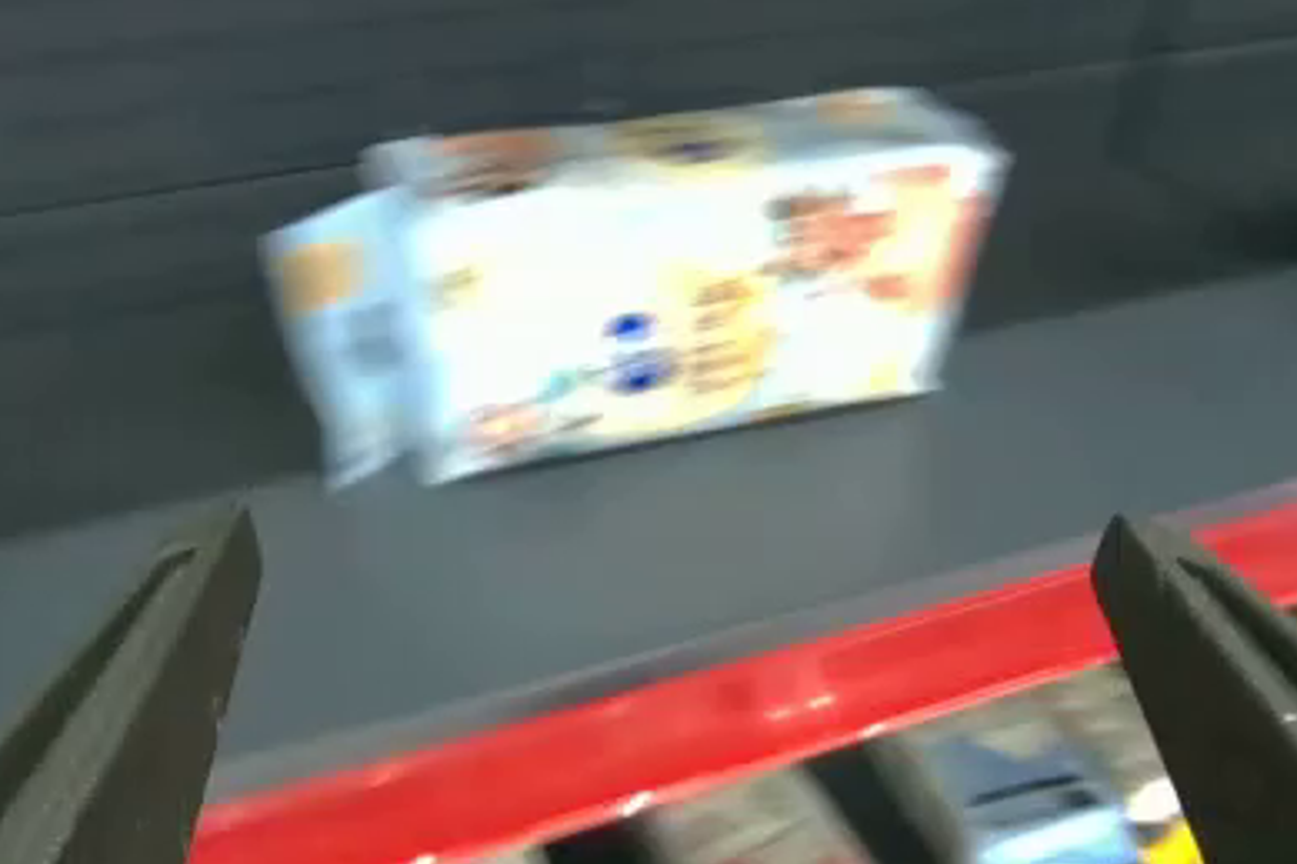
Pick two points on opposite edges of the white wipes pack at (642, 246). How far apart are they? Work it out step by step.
Real size ≈ 11.5 cm
Endpoints: (620, 122), (678, 437)
Apparent size = √((678 − 620)² + (437 − 122)²) = 320 px
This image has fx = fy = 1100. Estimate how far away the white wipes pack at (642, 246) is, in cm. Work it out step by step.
Distance from the camera = focal length × real size ÷ apparent size = 1100 × 11.5 ÷ 320 = 39.5 cm
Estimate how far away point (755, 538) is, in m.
0.384
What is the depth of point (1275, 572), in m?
0.406
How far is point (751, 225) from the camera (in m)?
0.375
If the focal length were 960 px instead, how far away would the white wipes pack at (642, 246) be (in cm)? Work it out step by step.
Distance from the camera = focal length × real size ÷ apparent size = 960 × 11.5 ÷ 320 = 34.5 cm
